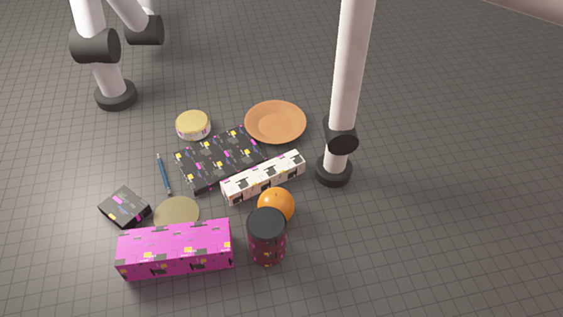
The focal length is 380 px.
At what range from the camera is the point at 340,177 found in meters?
0.848

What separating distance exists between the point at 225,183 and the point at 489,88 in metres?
0.810

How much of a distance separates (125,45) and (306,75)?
1.936ft

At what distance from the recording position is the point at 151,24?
105.0 centimetres

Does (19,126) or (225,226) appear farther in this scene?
(19,126)

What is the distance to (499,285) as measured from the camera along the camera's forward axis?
728 mm

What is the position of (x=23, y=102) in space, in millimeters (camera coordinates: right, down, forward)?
(-707, -154, 1048)

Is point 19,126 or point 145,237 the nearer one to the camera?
point 145,237

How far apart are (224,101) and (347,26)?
54.2cm

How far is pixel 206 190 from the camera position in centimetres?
85.7

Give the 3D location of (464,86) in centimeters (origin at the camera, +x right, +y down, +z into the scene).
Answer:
(52.9, -20.9, 110.8)

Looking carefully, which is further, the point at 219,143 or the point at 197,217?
the point at 219,143

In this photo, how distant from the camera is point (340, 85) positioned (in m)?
0.669

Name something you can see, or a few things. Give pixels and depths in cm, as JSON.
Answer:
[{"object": "box", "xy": [125, 209], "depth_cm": 79.6}, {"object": "pen", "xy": [164, 176], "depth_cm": 87.5}, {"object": "can", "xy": [193, 125], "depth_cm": 94.7}]

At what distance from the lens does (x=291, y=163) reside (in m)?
0.864

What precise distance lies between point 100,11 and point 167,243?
56.8 centimetres

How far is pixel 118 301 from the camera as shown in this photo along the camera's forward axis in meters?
0.703

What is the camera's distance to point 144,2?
113.3 centimetres
